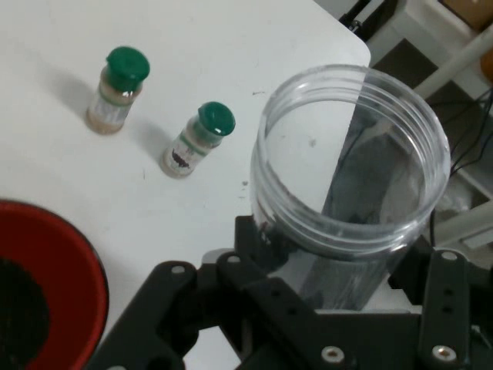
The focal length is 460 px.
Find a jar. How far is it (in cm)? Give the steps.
Location: (127, 68)
Edges: (100, 84), (135, 98)
Apparent span = √((135 − 100)² + (98 − 84)²) = 38 px
True span ≈ 3.3 cm
Distance = focal length × true span / apparent span = 460 × 3.3 / 38 = 39.9 cm
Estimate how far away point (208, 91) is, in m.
0.576
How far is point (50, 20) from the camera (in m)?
0.509
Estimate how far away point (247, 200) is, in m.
0.535
